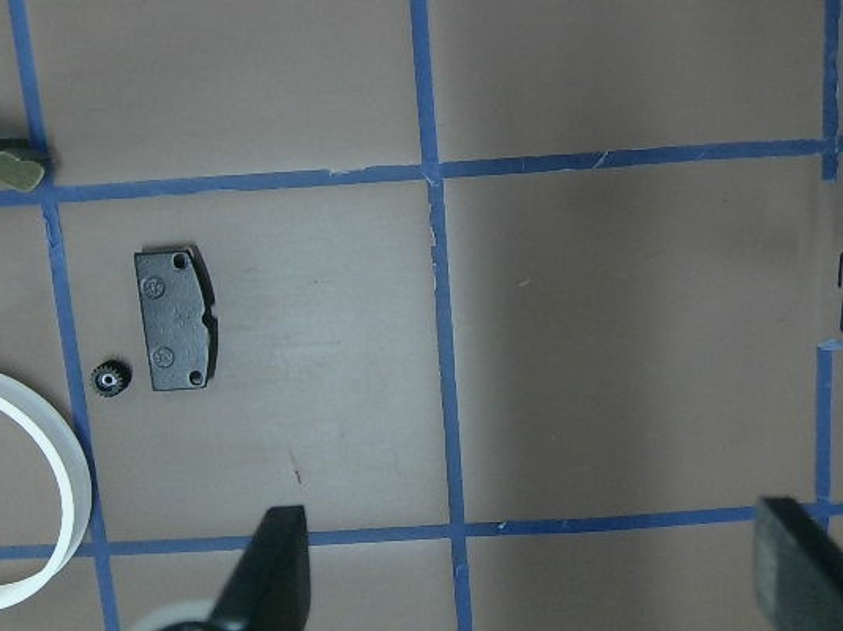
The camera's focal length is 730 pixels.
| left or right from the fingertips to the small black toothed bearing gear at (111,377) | left |
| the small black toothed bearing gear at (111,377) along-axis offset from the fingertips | 300mm |
